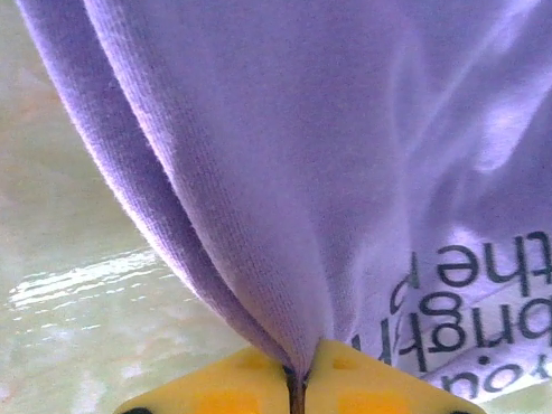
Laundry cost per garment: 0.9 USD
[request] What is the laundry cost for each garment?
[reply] 0.9 USD
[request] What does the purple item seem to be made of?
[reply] It seems to be made of soft knitted fabric, perhaps cotton.
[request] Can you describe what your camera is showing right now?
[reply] Two yellow gripper fingers at the bottom of the view are pinching a piece of purple fabric, which gathers into folds where it is held. Dark lettering appears upside down on the right side of the fabric. Behind it is a pale, mottled, glossy surface with a bright streak of reflected light on the left.
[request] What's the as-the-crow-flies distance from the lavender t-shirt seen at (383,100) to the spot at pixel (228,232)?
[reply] 60 millimeters
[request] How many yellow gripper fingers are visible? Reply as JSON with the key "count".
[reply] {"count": 2}
